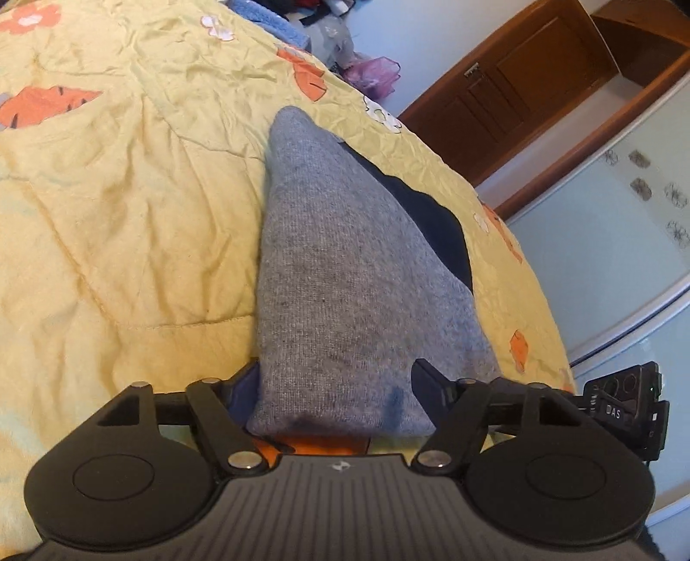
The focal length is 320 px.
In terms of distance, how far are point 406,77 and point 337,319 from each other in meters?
2.294

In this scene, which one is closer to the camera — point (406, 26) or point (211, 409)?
point (211, 409)

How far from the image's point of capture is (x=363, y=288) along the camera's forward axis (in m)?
0.166

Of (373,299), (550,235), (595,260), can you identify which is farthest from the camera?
(550,235)

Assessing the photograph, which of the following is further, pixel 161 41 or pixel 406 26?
pixel 406 26

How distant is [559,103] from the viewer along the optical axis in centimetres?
176.3

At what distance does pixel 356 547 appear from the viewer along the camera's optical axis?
0.038 m

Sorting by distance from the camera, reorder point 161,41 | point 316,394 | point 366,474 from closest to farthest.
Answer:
point 366,474, point 316,394, point 161,41

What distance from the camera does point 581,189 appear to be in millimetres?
1069

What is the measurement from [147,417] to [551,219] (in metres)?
1.518

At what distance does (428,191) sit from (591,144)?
1.244 m

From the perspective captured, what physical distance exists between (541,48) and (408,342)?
2577 millimetres

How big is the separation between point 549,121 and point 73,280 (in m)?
2.842

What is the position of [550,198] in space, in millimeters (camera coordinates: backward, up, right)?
(-1207, 404, 962)

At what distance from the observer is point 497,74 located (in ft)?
5.621

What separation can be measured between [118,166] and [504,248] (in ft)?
2.284

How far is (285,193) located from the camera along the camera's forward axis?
0.183 metres

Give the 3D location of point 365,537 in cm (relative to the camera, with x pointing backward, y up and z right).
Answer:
(-4.0, -4.0, 0.4)

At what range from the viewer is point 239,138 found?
0.233 meters

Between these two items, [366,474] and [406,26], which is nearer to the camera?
[366,474]

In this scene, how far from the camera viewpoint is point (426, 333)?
18.3 centimetres

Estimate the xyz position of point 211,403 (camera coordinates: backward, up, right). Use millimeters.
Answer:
(-84, -34, -37)

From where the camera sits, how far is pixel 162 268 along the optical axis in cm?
14.1
